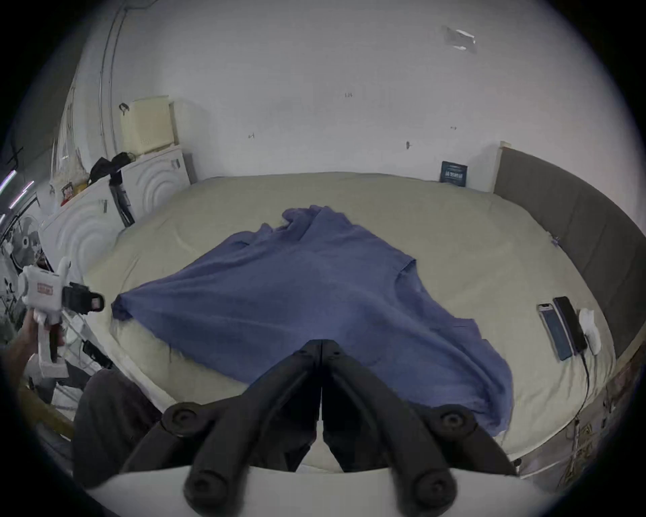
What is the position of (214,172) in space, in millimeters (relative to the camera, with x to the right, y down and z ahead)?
(-861, -685, 1254)

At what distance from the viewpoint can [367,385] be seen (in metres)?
0.064

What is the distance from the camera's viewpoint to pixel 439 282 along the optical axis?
0.311 metres

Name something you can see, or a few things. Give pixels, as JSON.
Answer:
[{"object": "grey headboard", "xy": [575, 227]}]

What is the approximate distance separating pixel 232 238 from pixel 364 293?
0.331m

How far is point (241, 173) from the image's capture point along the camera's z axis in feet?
4.019

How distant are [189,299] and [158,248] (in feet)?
1.176

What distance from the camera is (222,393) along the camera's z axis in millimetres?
184

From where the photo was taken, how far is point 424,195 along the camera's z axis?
676mm

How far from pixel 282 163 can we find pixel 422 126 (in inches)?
34.83

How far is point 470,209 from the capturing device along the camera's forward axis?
0.566 meters

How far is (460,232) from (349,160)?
0.814 metres

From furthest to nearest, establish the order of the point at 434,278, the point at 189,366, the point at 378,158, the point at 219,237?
the point at 378,158
the point at 219,237
the point at 434,278
the point at 189,366

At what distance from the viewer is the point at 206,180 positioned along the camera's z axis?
1.178 meters

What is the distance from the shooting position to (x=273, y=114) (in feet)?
3.066

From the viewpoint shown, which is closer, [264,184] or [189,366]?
[189,366]

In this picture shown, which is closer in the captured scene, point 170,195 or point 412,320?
point 412,320

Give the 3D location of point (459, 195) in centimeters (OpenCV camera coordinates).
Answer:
(62.3, -28.9, 69.6)
